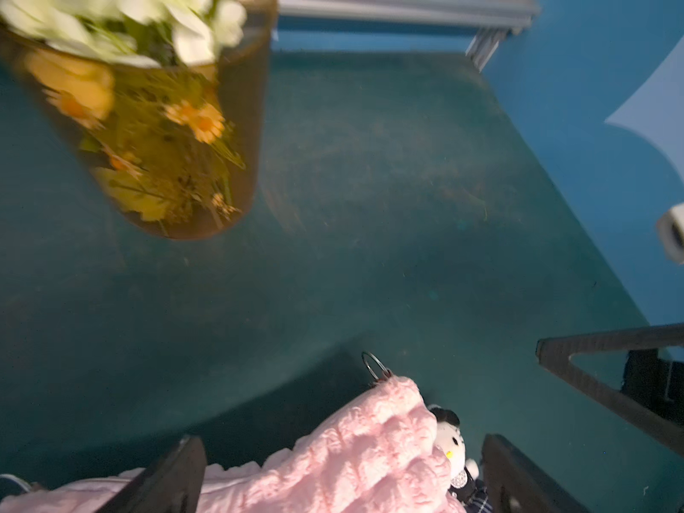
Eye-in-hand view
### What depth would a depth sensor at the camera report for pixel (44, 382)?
~206 millimeters.

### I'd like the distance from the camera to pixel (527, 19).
~498 millimeters.

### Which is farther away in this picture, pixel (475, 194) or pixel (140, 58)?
Pixel (475, 194).

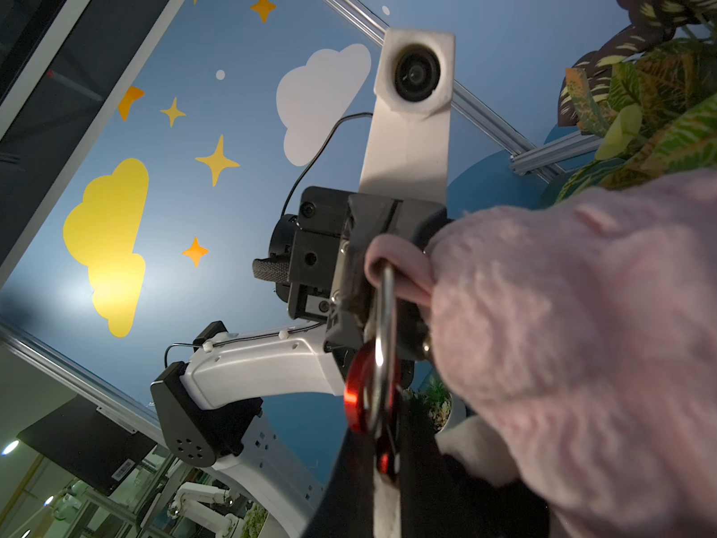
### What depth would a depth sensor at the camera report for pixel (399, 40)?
~131 millimeters.

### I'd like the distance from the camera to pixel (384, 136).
~150 millimeters.

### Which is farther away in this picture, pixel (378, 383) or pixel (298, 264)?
Pixel (298, 264).

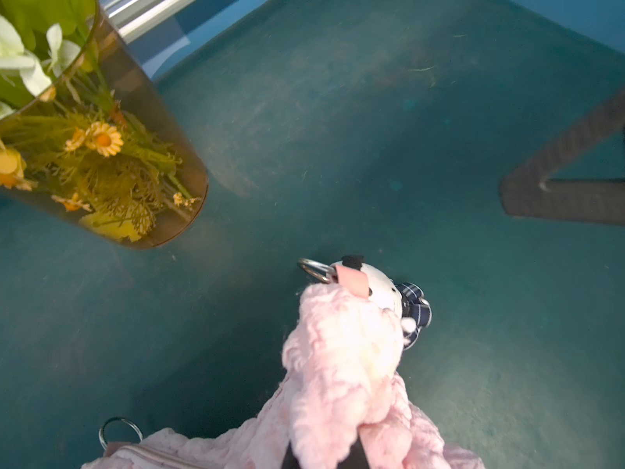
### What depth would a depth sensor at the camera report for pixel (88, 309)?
~298 millimeters.

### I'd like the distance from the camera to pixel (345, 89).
~363 millimeters.

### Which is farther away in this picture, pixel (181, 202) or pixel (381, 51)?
Pixel (381, 51).

